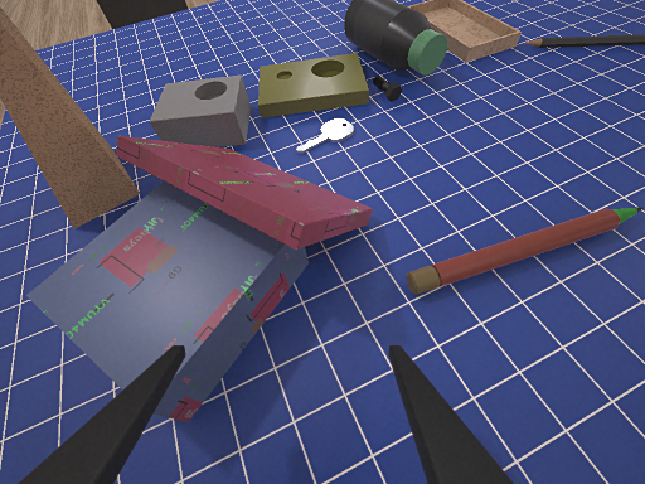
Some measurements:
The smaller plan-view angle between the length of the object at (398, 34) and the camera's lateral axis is 58 degrees.
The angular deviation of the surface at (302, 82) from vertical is 90 degrees.
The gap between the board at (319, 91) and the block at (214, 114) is 1.0cm.
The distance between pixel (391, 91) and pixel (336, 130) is 5.8cm.
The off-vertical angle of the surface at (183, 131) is 0 degrees.
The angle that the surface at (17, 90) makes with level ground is 90 degrees.
